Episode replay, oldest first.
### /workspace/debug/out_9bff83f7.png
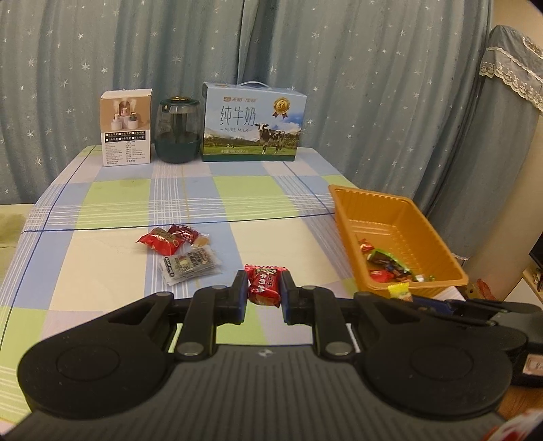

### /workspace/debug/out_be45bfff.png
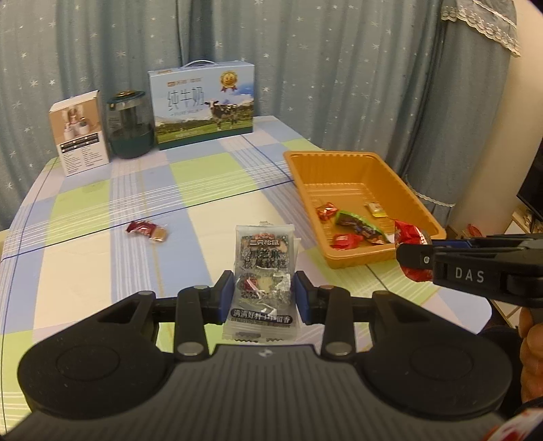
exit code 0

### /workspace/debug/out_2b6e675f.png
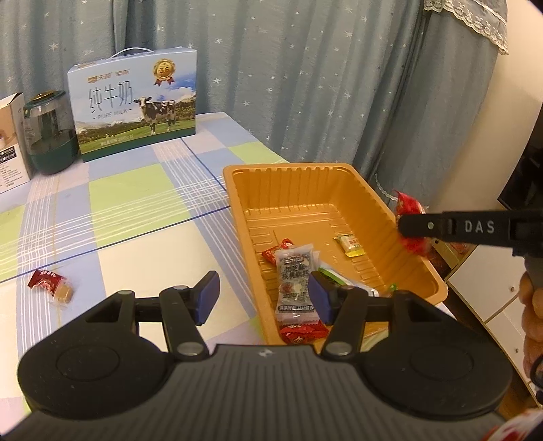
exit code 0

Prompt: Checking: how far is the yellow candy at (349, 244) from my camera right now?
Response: ~340 mm

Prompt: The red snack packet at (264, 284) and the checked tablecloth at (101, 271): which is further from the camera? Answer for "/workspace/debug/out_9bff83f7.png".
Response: the checked tablecloth

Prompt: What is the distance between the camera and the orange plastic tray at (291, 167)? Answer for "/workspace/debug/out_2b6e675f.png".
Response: ~375 mm

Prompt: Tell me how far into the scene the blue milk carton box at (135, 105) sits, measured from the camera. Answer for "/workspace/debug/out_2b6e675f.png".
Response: ~435 mm

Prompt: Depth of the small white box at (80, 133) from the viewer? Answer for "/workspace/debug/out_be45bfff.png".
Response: ~475 mm

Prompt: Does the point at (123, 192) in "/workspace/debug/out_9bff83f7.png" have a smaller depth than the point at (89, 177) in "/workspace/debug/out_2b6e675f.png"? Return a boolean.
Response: false

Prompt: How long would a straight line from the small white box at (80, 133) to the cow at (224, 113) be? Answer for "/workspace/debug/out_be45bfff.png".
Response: ~384 mm

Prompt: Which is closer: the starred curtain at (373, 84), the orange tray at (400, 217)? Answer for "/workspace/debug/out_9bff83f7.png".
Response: the orange tray

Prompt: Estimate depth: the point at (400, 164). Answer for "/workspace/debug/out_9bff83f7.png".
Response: ~1138 mm

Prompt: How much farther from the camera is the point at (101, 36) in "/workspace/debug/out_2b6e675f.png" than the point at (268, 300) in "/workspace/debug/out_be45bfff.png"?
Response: 246 mm

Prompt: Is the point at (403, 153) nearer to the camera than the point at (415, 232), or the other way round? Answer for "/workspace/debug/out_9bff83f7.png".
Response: the point at (415, 232)

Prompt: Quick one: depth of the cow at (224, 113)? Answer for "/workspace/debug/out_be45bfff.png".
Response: ~636 mm

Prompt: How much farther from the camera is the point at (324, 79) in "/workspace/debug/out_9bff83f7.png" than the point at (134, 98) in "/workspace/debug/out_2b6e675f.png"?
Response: 387 mm

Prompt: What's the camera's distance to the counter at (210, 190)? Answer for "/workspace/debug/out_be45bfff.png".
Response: ~486 mm

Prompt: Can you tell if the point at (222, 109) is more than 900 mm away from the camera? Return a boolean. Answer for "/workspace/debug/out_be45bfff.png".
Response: false

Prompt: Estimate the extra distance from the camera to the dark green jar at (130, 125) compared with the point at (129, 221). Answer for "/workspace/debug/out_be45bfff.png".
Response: ~129 mm

